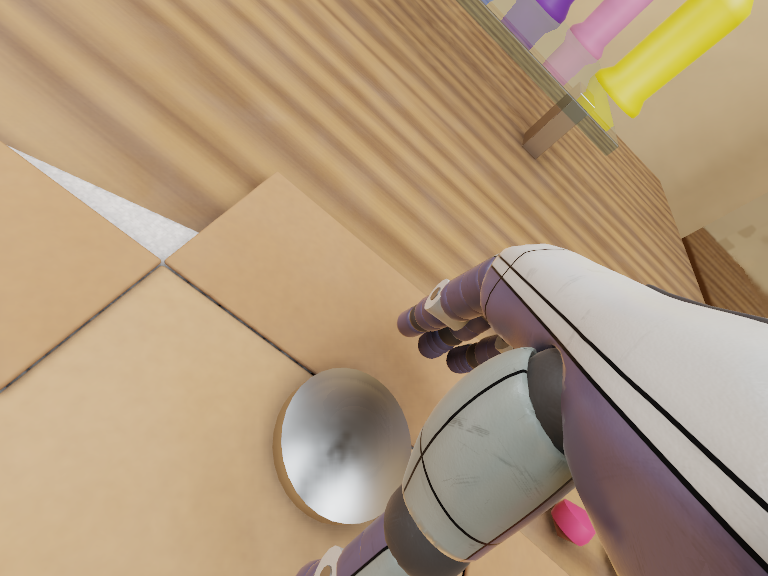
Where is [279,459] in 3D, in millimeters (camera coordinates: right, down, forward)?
(-42, 70, 166)

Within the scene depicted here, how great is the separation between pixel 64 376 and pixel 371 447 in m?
0.120

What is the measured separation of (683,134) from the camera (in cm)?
116.0

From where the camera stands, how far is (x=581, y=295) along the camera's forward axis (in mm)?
83

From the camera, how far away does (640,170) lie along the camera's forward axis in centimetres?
106.3

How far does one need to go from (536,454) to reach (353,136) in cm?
33.0

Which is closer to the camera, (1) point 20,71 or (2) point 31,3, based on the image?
(1) point 20,71

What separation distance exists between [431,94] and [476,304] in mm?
437

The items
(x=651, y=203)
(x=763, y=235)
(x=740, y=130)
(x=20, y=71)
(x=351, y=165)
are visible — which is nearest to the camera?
(x=20, y=71)

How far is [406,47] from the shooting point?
536mm

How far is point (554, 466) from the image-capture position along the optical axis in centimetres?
7.4

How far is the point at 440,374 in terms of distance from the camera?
25.0 cm

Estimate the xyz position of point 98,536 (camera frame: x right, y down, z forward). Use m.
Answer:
(-0.090, 0.079, 0.130)

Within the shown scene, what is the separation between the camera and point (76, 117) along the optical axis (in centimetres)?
21.3

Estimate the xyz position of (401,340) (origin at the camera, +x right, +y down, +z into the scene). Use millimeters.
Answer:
(10, 31, 245)

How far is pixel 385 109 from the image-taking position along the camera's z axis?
41.6 cm

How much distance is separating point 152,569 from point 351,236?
0.190m

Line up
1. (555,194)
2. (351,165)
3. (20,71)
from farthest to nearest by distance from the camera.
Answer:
(555,194)
(351,165)
(20,71)

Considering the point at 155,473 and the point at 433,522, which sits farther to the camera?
the point at 155,473

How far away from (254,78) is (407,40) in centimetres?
31.9

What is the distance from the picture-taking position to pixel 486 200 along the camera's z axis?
0.446 m

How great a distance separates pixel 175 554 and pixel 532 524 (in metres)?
0.208
